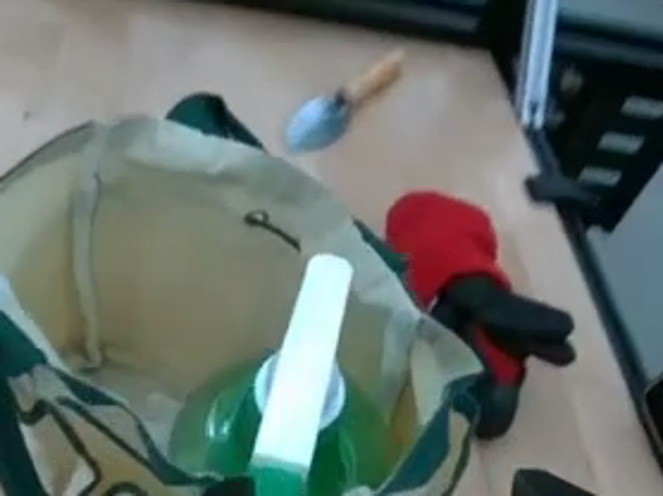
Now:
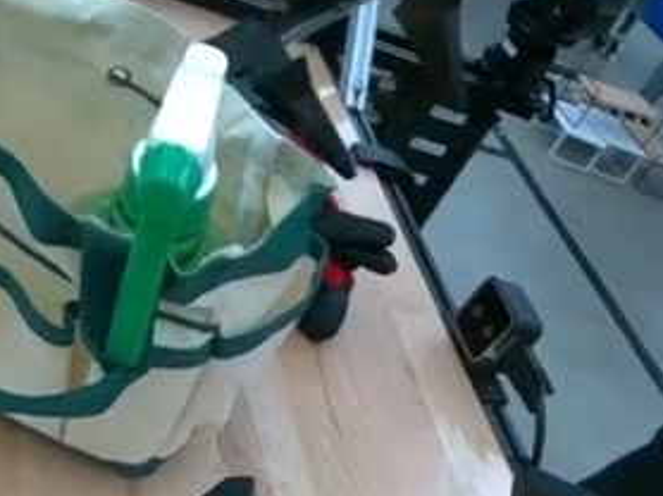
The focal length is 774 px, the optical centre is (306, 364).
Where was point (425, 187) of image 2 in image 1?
[619, 185]
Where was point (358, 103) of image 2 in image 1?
[536, 119]
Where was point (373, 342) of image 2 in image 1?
[547, 436]
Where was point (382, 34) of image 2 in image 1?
[564, 23]
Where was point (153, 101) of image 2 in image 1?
[292, 240]
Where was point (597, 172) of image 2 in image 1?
out of view
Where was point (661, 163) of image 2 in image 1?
out of view
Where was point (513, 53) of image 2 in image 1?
out of view
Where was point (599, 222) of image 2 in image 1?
out of view
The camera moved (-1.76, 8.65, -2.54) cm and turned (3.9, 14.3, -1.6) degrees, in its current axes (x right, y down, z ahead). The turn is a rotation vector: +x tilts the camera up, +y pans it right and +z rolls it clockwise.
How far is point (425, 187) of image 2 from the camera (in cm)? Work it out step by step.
In image 1: (619, 185)
Lens distortion: small
With the camera's turn undone = (619, 185) rotated by (-3.9, -14.3, 1.6) degrees = (412, 255)
Parallax in y = 255 - 187 = 68 px
Pixels from centre = 255 - 364 = -109 px
Depth = (focal length × move down - pixels from centre × move ahead) / parallax = (774 × 8.65 - (-109) × (-2.54)) / 68 = (6695.1 - 276.86) / 68 = 6418.24 / 68 = 94.4 cm
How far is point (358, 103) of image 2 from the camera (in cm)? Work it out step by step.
In image 1: (536, 119)
Lens distortion: small
With the camera's turn undone = (536, 119) rotated by (-3.9, -14.3, 1.6) degrees = (340, 188)
Parallax in y = 188 - 103 = 85 px
Pixels from centre = 188 - 364 = -176 px
Depth = (focal length × move down - pixels from centre × move ahead) / parallax = (774 × 8.65 - (-176) × (-2.54)) / 85 = (6695.1 - 447.04) / 85 = 6248.06 / 85 = 73.5 cm
